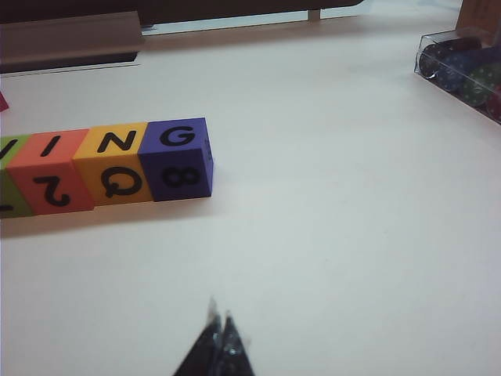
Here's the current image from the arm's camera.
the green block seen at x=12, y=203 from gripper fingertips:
0.291 m
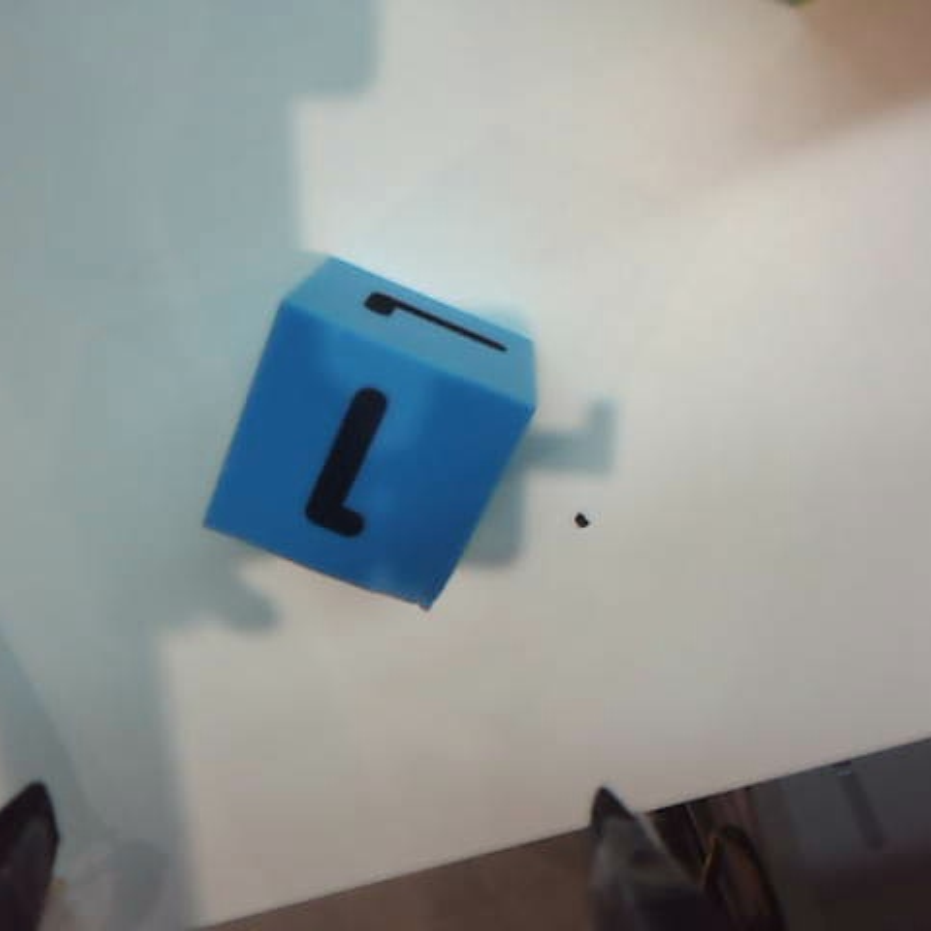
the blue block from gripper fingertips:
0.078 m
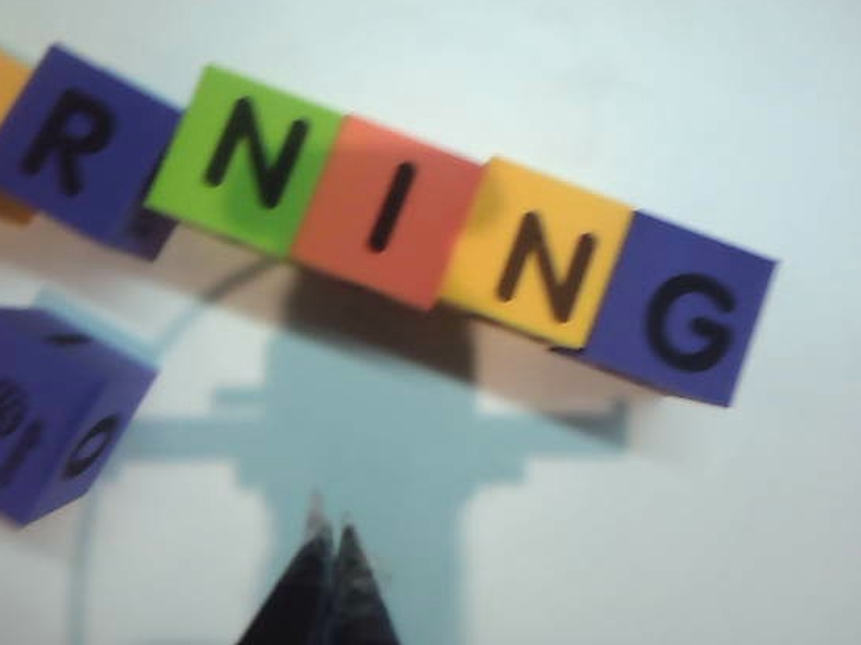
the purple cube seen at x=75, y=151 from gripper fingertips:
0.190 m
